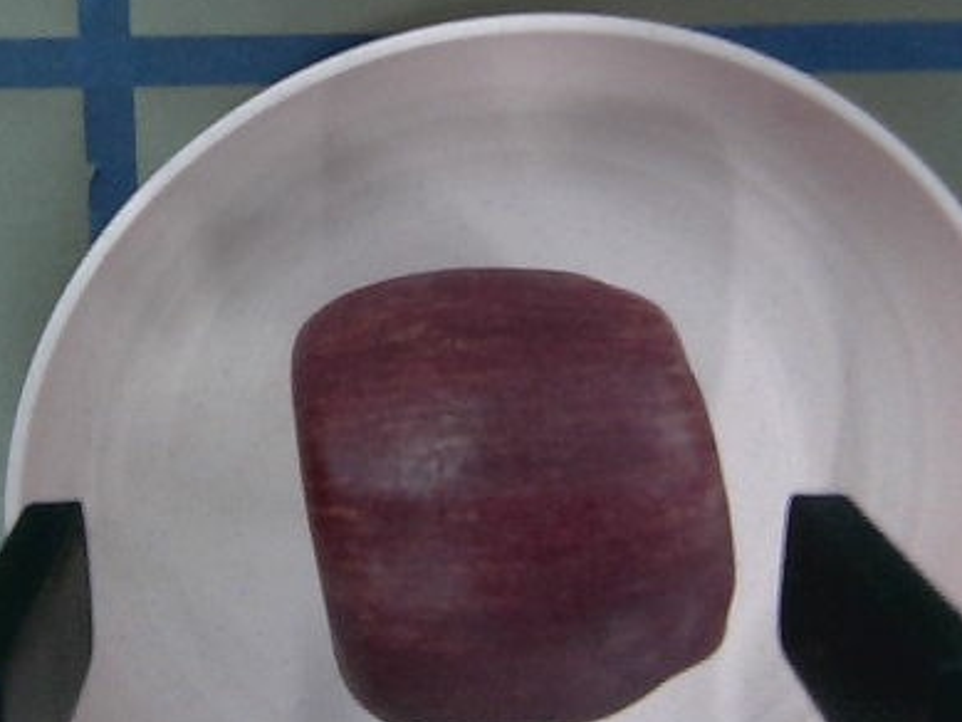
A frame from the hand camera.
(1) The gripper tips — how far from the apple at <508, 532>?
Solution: 1.1 cm
